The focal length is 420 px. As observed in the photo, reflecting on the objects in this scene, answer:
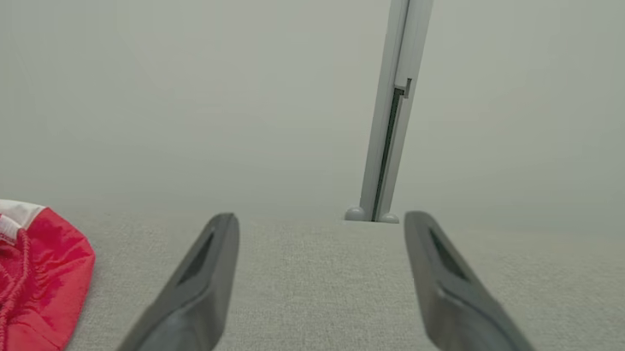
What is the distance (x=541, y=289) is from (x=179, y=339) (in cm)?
39.9

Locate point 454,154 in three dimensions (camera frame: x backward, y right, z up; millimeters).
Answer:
(-798, 274, 41)

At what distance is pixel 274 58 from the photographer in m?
0.74

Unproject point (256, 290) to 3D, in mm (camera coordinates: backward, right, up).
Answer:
(-344, -45, -95)

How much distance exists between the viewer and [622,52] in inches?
28.85

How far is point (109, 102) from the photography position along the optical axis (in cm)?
75.0

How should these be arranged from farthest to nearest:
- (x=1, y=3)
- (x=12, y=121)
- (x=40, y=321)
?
(x=12, y=121)
(x=1, y=3)
(x=40, y=321)

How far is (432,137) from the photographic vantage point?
2.572 ft

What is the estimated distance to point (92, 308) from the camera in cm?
31.0

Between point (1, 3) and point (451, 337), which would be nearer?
point (451, 337)

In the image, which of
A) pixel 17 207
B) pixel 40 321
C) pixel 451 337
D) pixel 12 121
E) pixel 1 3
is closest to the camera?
pixel 451 337

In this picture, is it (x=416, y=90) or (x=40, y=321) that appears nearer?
(x=40, y=321)

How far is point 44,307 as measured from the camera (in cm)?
28.6

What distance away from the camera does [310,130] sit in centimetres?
78.5

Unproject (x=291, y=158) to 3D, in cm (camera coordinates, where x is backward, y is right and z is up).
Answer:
(-80.3, -3.7, 3.2)

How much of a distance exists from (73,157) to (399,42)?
62.1 centimetres

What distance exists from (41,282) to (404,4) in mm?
646

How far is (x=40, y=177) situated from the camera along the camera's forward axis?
2.603ft

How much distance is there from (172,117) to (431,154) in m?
0.48

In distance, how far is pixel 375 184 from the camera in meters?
0.83

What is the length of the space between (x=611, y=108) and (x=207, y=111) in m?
0.75

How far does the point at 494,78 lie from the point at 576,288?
464 mm

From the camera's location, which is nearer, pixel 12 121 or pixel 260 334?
pixel 260 334
